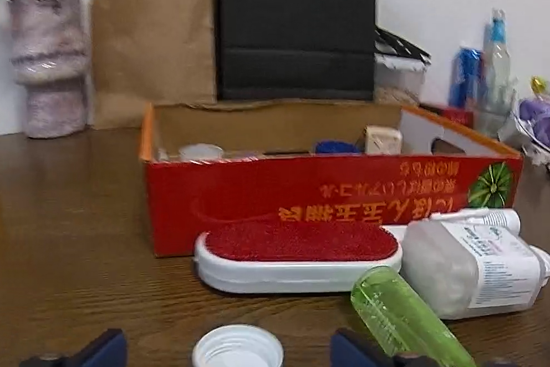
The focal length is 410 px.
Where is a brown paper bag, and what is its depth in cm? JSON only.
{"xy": [154, 46], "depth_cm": 61.5}
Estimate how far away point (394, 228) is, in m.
0.280
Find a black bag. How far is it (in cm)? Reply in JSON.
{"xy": [296, 24], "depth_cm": 58.1}
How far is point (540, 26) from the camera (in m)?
0.687
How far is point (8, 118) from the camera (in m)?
0.698
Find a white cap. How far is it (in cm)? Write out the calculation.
Location: (238, 365)
Endpoints: (192, 365), (283, 365)
Span in pixels = 283 - 192 = 91 px
Physical span ≈ 4.1 cm
Distance = focal length * physical span / span in pixels = 410 * 4.1 / 91 = 18.5 cm
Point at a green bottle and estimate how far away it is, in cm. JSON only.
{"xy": [410, 318], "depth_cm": 18.8}
